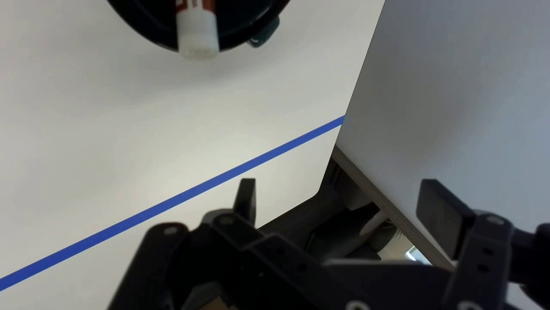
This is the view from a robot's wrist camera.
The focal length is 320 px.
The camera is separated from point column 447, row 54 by 989 mm.
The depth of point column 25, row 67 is 208 mm.
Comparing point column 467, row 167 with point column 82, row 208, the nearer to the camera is point column 82, row 208.
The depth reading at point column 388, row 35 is 1132 mm.
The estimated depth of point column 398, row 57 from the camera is 1127 mm.
